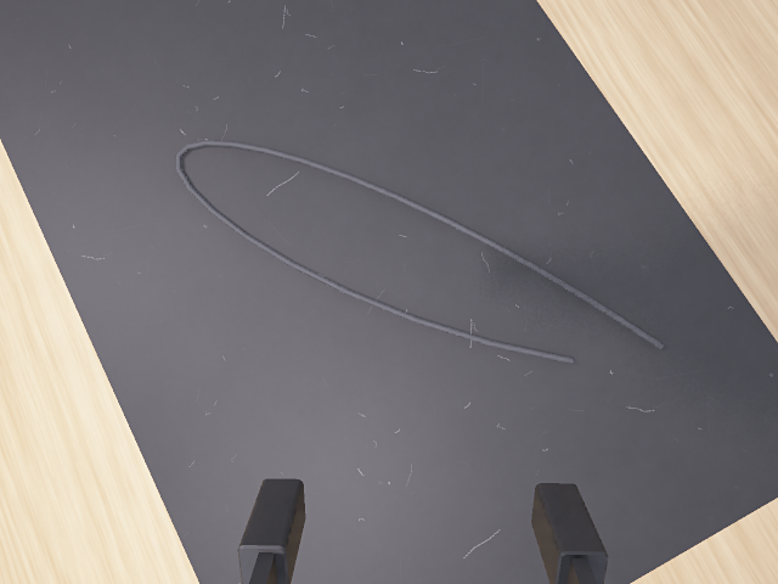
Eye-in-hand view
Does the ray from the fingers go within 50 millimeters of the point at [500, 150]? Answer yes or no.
no
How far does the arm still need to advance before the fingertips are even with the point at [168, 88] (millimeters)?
346
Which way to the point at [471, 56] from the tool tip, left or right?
right
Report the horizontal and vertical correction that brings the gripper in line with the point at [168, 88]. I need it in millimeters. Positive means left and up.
[+194, +109]
